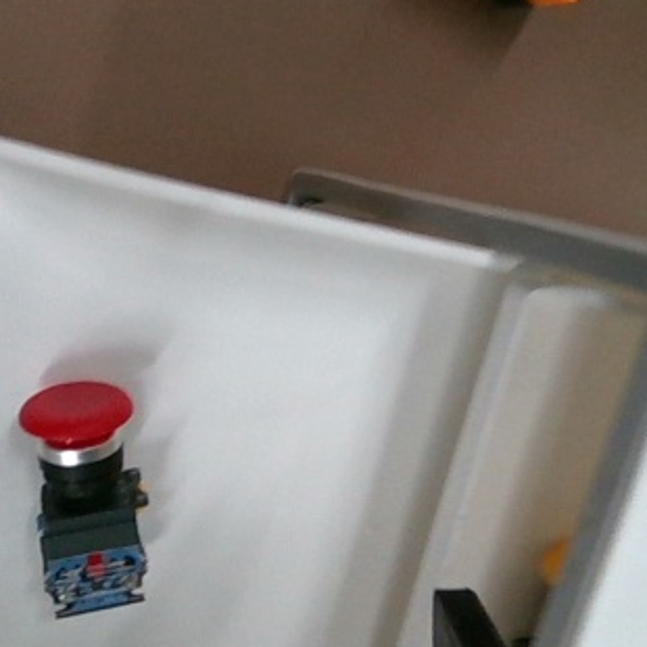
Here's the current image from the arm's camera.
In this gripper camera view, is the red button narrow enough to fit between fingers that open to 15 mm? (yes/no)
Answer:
no
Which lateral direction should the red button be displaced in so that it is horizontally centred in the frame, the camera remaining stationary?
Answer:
right
